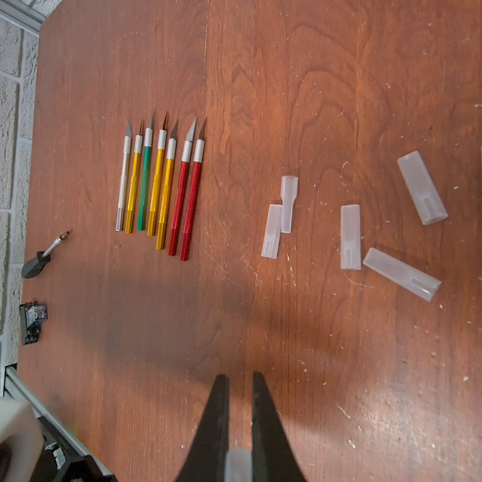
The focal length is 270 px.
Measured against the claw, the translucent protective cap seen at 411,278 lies right.
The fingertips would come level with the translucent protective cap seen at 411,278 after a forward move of 7 centimetres.
